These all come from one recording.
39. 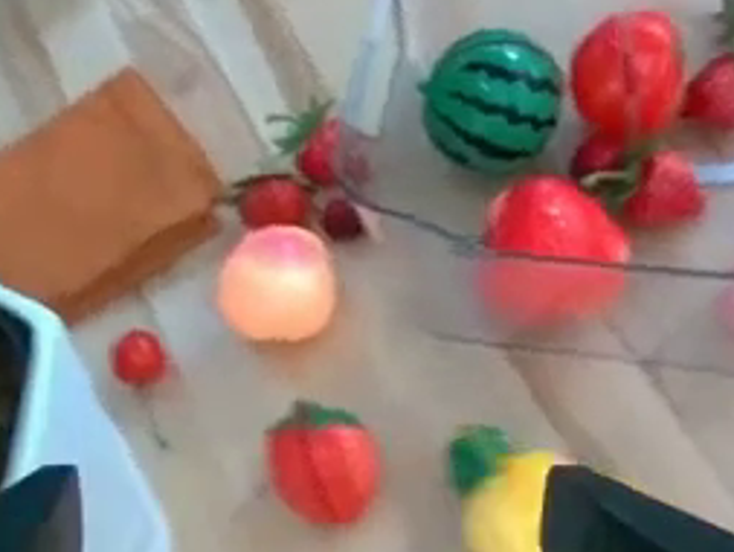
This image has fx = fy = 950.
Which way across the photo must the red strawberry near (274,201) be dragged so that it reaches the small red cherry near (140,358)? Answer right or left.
left
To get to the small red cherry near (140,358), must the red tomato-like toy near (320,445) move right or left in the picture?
left
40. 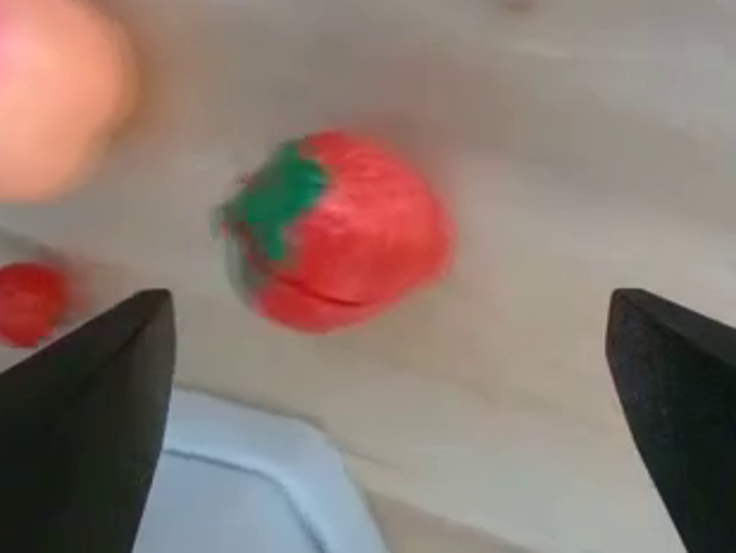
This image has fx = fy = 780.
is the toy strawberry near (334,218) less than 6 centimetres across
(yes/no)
yes
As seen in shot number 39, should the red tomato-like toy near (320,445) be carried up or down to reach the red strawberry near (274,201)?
up
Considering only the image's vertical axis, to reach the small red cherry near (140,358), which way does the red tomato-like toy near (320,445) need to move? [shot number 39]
up
